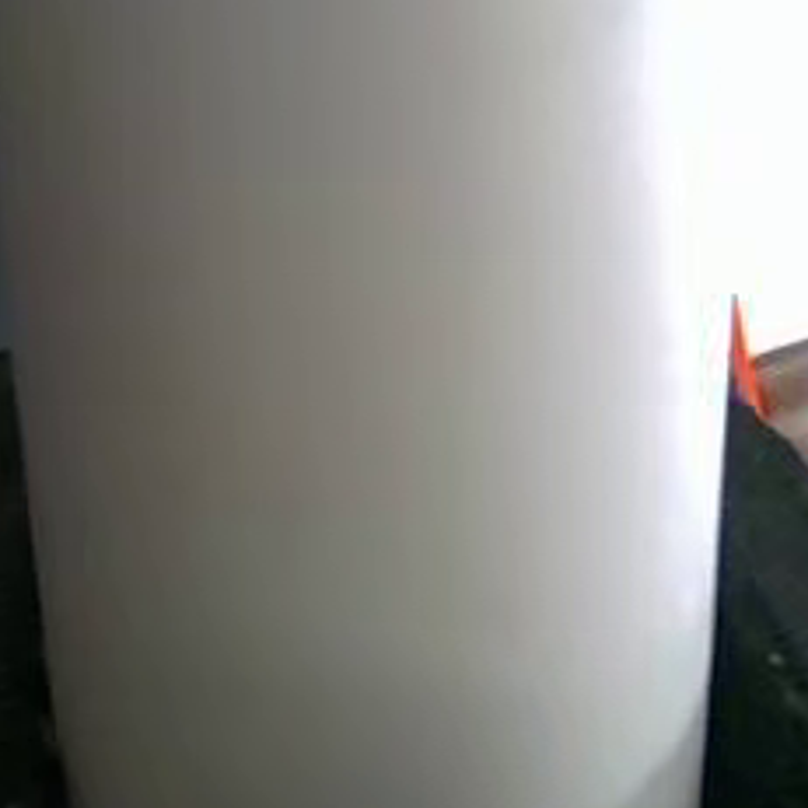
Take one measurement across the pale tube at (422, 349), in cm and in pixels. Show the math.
Actual size ≈ 2.9 cm
Endpoints: (19, 349), (722, 349)
Size in the image = 722 - 19 = 703 px
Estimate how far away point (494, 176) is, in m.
0.053
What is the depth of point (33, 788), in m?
0.058
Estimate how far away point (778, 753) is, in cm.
5.9
